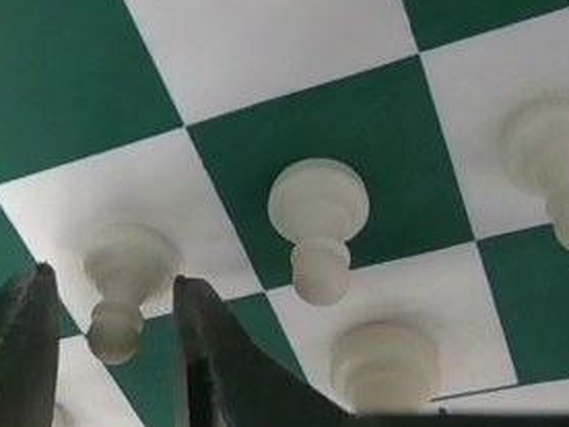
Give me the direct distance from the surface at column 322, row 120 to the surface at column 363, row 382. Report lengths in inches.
Approx. 2 in

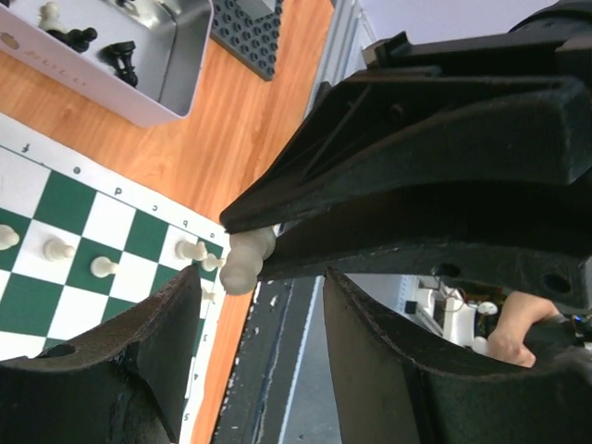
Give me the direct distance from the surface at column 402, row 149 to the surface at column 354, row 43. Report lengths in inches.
Approx. 25 in

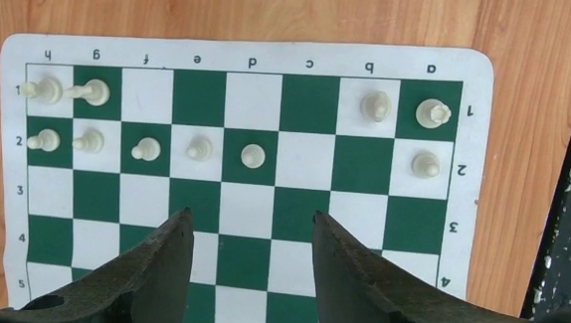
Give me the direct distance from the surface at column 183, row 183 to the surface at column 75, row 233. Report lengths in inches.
Approx. 4 in

